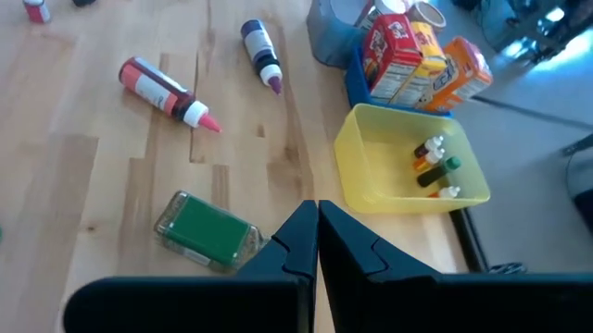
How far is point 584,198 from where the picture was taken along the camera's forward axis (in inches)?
85.22

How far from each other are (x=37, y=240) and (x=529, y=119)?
317.7 centimetres

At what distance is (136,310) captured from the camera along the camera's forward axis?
35mm

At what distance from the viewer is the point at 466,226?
0.412 m

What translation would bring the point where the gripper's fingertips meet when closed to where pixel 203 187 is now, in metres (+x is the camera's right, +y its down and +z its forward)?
(-0.106, 0.005, 0.208)

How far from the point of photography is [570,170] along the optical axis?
2.310 metres

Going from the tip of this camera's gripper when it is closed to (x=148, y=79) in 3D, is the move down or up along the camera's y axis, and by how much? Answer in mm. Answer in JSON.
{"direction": "up", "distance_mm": 109}

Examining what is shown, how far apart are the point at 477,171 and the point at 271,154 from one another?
27.5cm

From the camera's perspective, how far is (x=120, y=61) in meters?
0.349

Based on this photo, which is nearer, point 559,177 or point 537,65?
point 559,177

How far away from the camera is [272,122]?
1.279ft

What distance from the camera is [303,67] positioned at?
46.0cm

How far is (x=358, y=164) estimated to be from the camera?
0.344 metres

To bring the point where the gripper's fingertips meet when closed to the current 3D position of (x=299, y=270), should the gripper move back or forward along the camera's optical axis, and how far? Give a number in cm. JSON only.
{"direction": "back", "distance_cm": 5.0}

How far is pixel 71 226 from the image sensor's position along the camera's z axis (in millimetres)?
258

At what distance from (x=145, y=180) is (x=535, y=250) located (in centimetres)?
221.6

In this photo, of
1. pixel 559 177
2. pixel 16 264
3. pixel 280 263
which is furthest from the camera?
pixel 559 177

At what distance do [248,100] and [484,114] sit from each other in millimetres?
2468

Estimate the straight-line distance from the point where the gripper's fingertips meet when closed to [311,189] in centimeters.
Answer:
25.6

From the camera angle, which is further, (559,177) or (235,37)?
(559,177)

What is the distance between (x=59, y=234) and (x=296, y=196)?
8.92 inches

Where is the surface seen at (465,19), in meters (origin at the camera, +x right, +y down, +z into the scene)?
(1.684, -1.429, 2.917)

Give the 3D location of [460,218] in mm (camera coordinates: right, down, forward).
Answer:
(234, 75, 417)

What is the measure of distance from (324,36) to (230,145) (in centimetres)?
23.0

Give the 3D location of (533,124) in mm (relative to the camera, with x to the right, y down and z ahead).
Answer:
(1998, -343, 2480)

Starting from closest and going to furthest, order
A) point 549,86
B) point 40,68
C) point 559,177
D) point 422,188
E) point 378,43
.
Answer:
point 40,68, point 378,43, point 422,188, point 559,177, point 549,86
